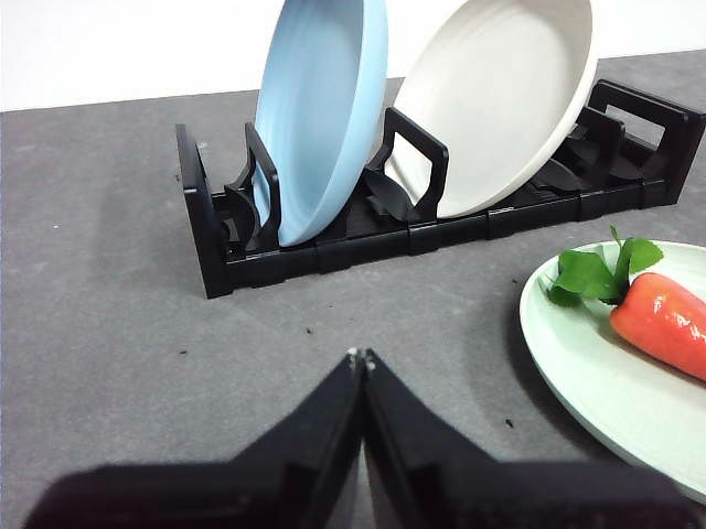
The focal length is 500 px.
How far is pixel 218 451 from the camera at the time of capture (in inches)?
9.15

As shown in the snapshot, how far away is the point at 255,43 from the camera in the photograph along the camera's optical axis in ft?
2.220

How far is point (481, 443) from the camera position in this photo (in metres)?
0.237

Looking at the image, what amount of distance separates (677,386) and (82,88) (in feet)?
2.317

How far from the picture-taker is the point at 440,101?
42.8 centimetres

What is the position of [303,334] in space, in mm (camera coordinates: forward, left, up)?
(297, 34, -41)

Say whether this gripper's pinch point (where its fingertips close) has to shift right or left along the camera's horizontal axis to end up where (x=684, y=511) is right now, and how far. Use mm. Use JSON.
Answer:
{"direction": "right", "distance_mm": 34}

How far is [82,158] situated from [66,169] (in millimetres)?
28

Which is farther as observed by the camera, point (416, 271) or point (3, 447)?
point (416, 271)

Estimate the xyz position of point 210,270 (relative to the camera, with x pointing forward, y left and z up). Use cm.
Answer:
(31.4, 9.5, -0.3)

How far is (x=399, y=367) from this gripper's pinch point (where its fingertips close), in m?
0.148

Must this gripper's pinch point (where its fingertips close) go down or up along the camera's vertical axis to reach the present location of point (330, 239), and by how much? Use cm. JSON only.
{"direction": "up", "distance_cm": 4.4}

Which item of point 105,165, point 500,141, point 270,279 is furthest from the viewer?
point 105,165

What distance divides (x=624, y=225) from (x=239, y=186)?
1.015ft

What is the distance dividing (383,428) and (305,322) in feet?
0.721

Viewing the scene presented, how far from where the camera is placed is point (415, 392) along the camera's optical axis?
0.859ft

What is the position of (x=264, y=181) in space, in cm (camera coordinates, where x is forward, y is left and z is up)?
(36.5, 7.1, 6.1)

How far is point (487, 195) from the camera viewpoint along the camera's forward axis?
342 millimetres

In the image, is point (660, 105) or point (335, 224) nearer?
point (335, 224)

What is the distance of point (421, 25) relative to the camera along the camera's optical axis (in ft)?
2.421

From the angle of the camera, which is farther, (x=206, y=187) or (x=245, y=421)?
(x=206, y=187)

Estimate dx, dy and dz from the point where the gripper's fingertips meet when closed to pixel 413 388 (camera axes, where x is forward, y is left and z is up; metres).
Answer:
(0.131, -0.027, -0.038)

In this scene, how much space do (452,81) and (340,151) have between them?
21.8cm

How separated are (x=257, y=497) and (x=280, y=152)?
0.344 meters

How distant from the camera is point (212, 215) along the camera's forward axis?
1.000ft

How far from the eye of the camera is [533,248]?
1.230 feet

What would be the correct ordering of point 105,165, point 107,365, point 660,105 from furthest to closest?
point 105,165 > point 660,105 > point 107,365
